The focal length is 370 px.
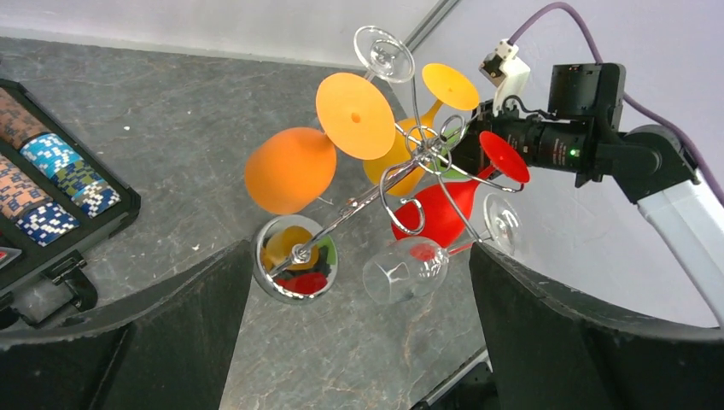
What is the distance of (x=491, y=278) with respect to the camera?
12.4 cm

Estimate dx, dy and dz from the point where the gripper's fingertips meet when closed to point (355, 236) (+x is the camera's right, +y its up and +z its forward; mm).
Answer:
(-21, -36, 533)

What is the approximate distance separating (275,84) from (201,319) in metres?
0.70

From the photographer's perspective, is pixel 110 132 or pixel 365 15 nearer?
pixel 110 132

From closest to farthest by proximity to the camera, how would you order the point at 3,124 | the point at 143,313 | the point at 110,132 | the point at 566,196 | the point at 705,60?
the point at 143,313, the point at 3,124, the point at 110,132, the point at 705,60, the point at 566,196

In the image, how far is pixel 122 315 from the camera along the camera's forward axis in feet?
0.26

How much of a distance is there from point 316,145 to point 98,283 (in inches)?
12.52

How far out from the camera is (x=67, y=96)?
49.9 cm

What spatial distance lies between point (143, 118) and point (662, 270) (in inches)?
35.84

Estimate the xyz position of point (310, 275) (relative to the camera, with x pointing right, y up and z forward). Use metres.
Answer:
(-0.089, -0.107, 0.570)

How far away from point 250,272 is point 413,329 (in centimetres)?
56.7

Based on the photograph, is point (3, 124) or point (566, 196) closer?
point (3, 124)

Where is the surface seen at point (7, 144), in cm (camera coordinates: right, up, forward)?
(-38.7, 6.6, 39.2)

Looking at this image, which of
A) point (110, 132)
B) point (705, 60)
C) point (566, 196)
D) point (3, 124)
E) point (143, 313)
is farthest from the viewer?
point (566, 196)

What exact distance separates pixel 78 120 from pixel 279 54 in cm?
40.8

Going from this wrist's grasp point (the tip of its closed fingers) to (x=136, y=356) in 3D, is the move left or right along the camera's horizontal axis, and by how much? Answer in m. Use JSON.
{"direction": "left", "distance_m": 0.044}

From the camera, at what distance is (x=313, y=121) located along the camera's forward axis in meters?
0.75

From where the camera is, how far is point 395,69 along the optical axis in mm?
371

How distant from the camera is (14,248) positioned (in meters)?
0.36

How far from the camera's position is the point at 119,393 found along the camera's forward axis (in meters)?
0.07

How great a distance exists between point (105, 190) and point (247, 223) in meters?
0.20

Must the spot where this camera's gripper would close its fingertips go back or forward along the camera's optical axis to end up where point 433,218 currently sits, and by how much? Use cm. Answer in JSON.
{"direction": "forward", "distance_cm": 31.0}

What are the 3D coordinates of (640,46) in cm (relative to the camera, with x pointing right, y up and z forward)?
(47.0, 27.5, 62.8)

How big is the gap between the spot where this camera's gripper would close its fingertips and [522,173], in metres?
0.32

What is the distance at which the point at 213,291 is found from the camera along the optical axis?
0.11 m

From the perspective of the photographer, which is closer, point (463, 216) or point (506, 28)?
point (463, 216)

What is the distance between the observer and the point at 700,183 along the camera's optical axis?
34.7 centimetres
